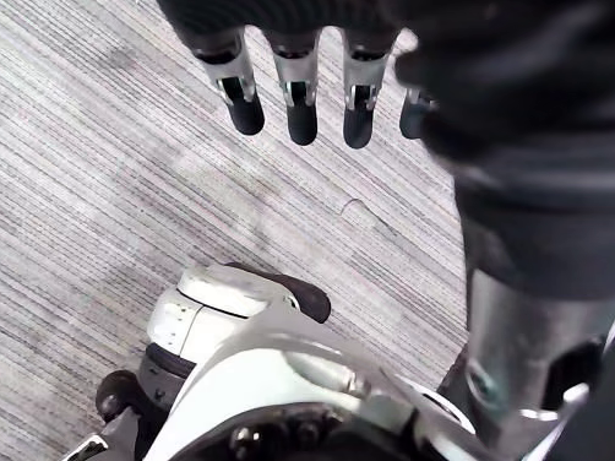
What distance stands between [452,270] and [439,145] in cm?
62.3

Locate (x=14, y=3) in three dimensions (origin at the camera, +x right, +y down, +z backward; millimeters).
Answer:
(-426, -332, -578)

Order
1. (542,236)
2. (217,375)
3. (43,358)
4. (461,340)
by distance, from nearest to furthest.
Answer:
1. (542,236)
2. (217,375)
3. (43,358)
4. (461,340)

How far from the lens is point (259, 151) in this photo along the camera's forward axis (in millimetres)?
611

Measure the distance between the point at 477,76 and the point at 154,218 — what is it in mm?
597

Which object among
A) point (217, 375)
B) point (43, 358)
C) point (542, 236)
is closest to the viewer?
point (542, 236)

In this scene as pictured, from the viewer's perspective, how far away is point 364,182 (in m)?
0.63

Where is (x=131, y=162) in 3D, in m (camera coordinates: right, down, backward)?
(-0.264, -0.104, -0.592)

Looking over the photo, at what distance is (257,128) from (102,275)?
503 millimetres

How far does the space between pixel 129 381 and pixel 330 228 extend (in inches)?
14.64

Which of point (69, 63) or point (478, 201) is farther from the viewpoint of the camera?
point (69, 63)

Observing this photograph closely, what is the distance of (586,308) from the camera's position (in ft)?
0.23

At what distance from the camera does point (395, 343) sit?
62.4cm

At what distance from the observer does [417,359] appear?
0.63 meters

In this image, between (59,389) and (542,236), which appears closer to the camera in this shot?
(542,236)

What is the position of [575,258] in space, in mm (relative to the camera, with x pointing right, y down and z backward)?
(49, 5, -63)

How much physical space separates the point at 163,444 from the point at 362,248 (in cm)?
52.9

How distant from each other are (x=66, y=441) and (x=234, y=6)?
697 millimetres

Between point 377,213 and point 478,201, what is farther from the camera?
point 377,213

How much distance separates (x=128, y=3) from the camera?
1.947 ft

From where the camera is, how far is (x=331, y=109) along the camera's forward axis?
623 mm

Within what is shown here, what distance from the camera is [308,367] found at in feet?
0.40

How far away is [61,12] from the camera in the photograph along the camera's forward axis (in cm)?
58.4
